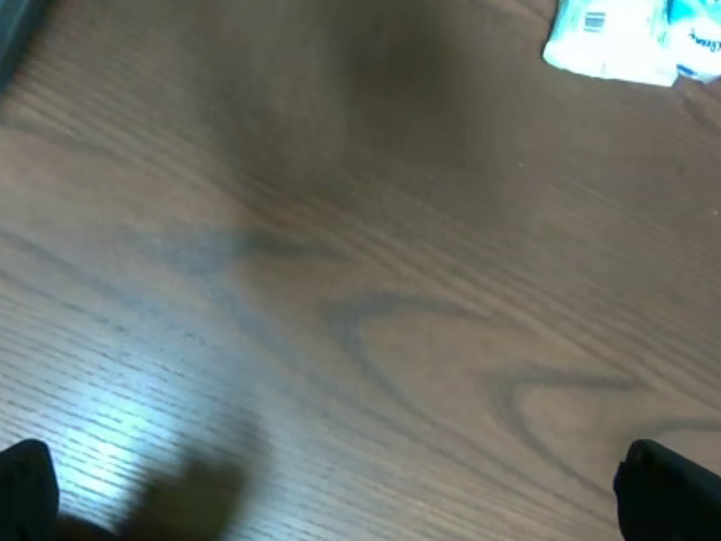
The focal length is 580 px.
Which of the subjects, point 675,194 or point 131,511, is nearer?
point 131,511

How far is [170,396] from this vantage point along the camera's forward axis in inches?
12.33

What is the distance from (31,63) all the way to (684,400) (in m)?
0.45

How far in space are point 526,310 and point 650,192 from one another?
4.79 inches

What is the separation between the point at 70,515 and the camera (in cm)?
29.7

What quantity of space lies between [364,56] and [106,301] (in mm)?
206

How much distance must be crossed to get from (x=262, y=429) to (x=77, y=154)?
18.2cm

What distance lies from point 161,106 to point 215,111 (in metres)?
0.03

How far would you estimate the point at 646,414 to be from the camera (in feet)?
1.28

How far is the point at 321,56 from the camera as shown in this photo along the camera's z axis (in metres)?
0.34

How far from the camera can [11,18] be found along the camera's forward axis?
26.2 cm

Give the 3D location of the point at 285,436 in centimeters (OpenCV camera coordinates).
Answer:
(-4.3, 9.4, 32.8)

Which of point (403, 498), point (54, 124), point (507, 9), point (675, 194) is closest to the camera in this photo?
point (54, 124)

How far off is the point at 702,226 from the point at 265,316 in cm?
30.3

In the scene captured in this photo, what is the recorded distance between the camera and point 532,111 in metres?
0.38

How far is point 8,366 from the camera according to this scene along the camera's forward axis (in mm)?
293

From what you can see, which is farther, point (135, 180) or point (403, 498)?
point (403, 498)

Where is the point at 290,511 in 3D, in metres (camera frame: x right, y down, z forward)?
(-0.040, 0.137, 0.327)

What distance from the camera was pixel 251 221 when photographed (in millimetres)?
329

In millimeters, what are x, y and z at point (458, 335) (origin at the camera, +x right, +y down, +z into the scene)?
(59, 40, 359)

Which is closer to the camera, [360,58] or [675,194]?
[360,58]

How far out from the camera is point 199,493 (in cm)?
31.5

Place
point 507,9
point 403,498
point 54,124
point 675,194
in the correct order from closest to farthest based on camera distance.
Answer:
point 54,124 → point 403,498 → point 507,9 → point 675,194
